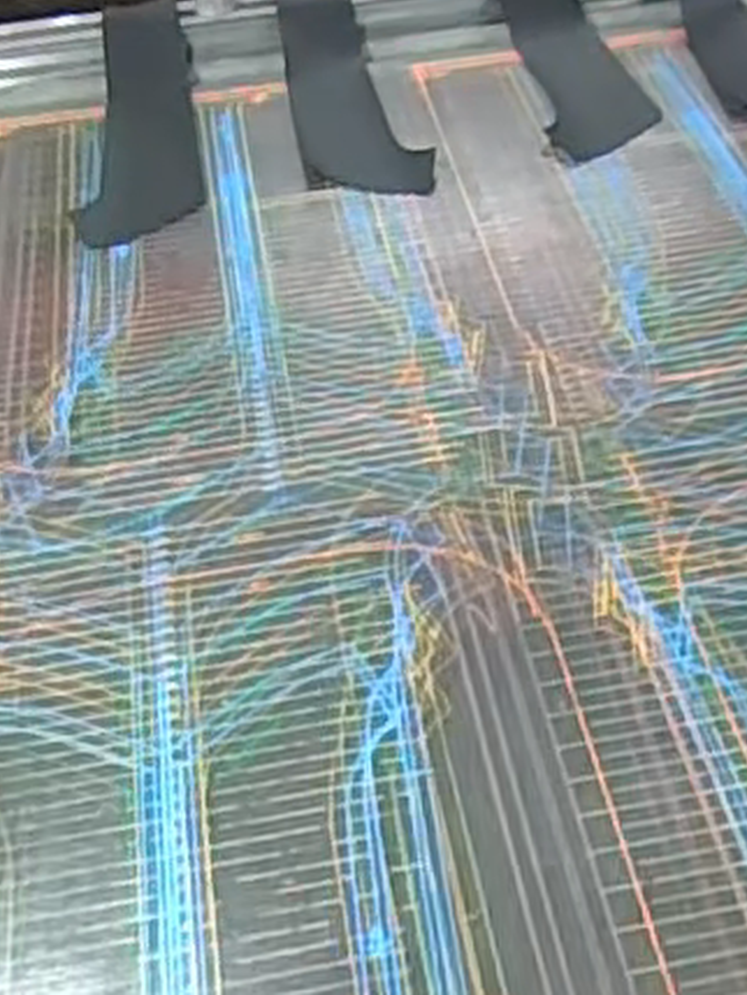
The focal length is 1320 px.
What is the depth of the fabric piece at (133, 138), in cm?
112.7
